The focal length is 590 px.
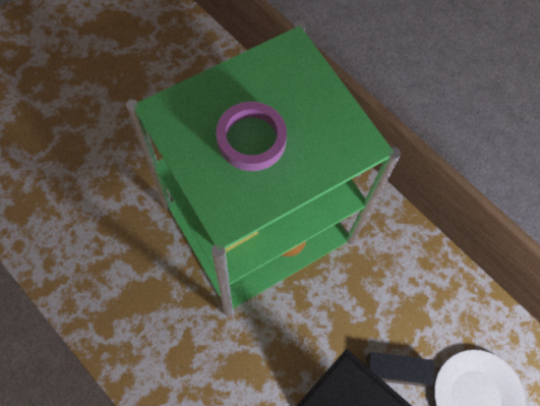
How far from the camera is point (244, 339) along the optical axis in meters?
1.192

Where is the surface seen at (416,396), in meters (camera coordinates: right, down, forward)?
(0.289, 0.381, 1.161)

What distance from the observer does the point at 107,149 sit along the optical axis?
52.74 inches

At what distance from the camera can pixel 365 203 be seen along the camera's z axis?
106.4 cm

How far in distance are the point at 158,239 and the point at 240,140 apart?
45.9cm

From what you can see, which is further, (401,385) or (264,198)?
(401,385)

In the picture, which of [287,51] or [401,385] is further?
[401,385]

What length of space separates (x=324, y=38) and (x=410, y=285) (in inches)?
62.77

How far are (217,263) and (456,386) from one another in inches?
24.17

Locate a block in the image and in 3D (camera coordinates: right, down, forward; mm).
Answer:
[402,368], at (254, 319, 1132)

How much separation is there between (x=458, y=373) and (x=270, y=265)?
0.435 meters

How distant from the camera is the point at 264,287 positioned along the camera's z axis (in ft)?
4.011

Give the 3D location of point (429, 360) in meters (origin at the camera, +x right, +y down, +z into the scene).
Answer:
(0.309, 0.305, 1.139)

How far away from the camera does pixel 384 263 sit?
1261 millimetres

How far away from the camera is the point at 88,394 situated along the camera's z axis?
6.536 feet

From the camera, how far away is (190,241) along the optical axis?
49.37 inches

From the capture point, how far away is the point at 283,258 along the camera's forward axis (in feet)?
4.089

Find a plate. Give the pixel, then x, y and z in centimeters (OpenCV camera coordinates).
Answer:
(480, 397), at (41.5, 38.3, 116.0)
